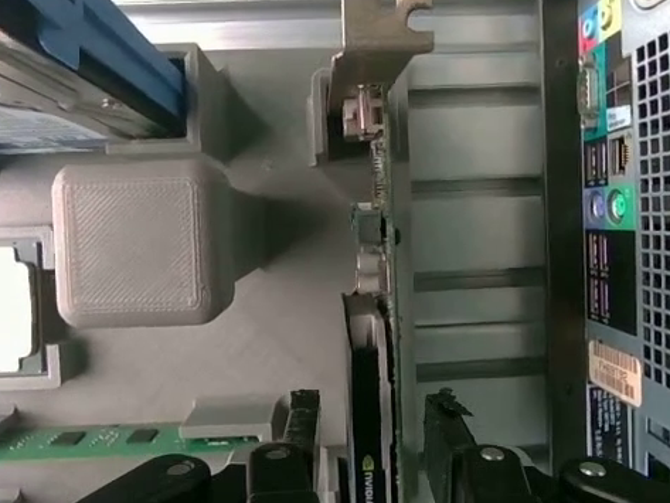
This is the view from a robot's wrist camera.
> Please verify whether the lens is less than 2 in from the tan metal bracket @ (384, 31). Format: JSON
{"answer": false}
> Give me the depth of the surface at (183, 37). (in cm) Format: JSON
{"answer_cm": 23.8}
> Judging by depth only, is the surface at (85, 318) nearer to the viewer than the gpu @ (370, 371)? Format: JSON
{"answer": true}
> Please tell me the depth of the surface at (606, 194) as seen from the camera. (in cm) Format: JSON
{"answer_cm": 20.3}
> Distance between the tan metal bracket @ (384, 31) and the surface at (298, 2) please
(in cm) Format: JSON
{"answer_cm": 14.2}
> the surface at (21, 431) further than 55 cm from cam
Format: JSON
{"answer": false}
